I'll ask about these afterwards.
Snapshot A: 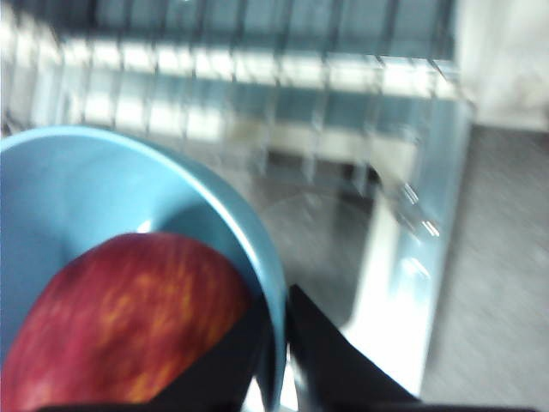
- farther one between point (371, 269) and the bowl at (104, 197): point (371, 269)
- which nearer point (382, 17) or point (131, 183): point (131, 183)
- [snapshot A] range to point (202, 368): 0.076 m
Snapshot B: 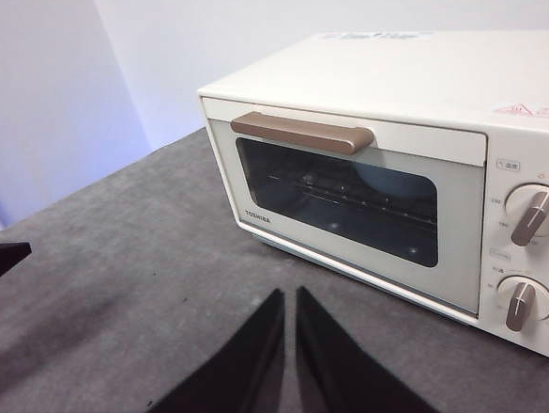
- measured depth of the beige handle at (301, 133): 0.316 m
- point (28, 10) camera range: 0.939 m
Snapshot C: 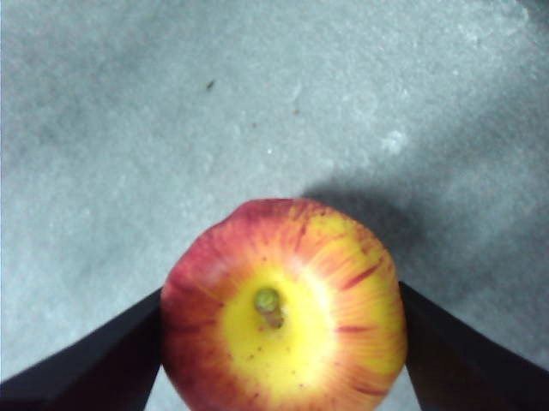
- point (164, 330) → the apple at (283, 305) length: 0.031 m
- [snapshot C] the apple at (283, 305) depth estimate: 0.094 m
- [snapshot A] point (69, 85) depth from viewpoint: 0.311 m
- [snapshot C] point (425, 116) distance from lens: 0.145 m
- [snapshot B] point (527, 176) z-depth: 0.246 m
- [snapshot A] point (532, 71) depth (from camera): 0.132 m
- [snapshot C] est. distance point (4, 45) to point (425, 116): 0.198 m
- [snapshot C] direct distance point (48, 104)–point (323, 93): 0.126 m
